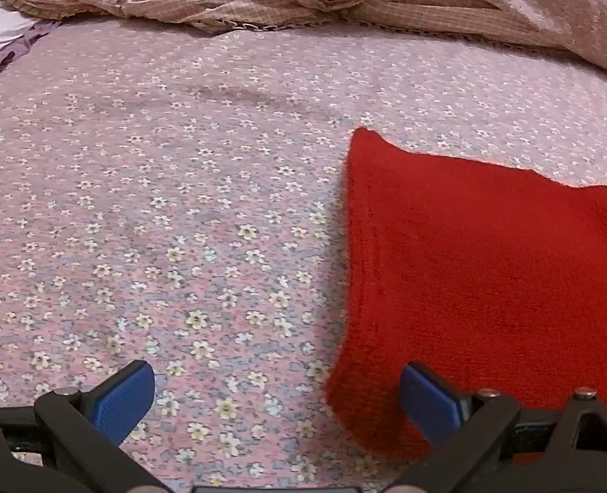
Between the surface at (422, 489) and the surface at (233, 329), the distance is 7.0 inches.
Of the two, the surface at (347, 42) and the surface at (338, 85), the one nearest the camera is the surface at (338, 85).
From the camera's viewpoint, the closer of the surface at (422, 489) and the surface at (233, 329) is the surface at (422, 489).
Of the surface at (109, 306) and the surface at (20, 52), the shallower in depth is the surface at (109, 306).
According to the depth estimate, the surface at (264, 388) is 8.1 inches from the camera.
